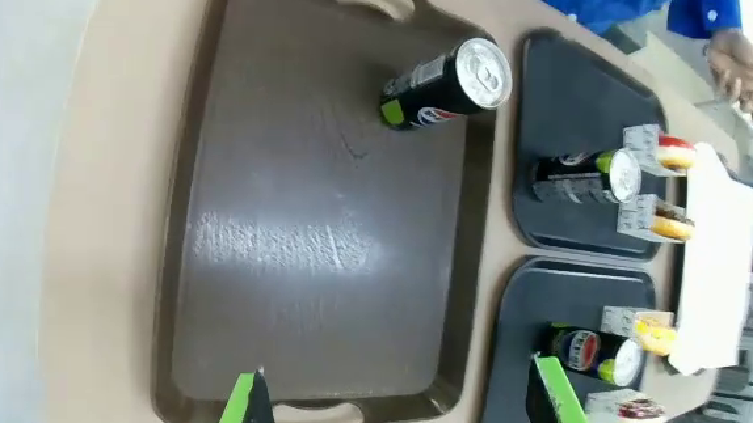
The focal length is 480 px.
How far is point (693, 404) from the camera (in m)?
0.777
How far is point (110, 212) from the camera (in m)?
0.316
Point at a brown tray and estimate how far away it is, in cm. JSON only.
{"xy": [323, 244], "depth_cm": 39.5}
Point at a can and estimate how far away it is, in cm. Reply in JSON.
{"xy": [466, 81], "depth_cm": 31.6}
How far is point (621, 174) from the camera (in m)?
0.409
